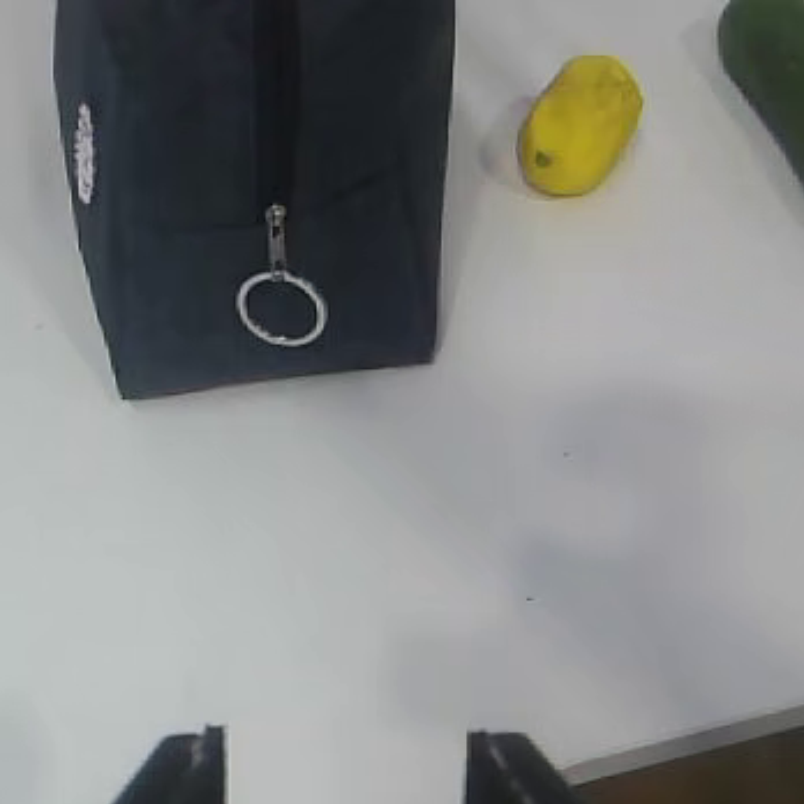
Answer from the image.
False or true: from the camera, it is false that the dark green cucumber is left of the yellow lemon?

true

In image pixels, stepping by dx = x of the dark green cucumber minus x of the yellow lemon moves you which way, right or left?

right

